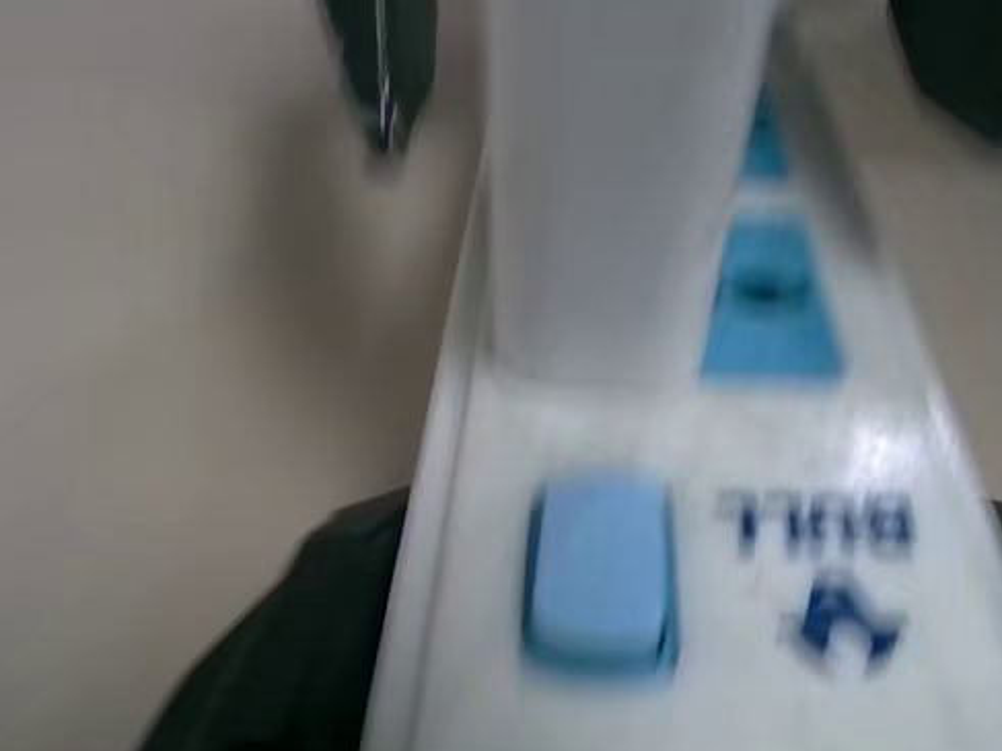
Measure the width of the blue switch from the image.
1.2 centimeters.
